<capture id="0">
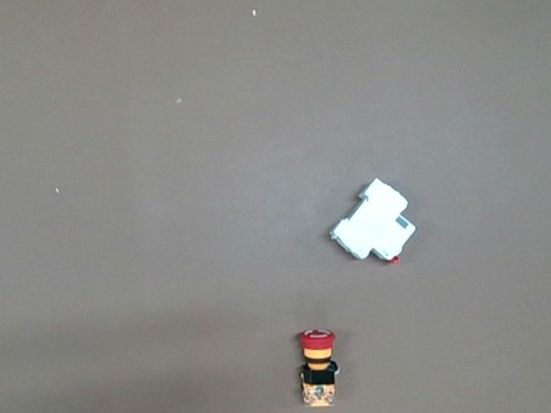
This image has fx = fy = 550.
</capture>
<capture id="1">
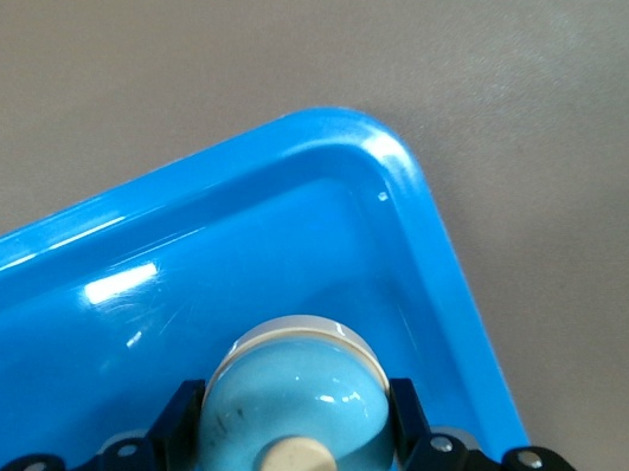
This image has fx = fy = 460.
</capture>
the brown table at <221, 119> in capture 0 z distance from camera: 61.8 cm.
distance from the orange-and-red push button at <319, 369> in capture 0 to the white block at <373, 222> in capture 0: 16.6 cm.
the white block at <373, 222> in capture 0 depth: 58.6 cm.
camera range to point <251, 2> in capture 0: 62.8 cm.
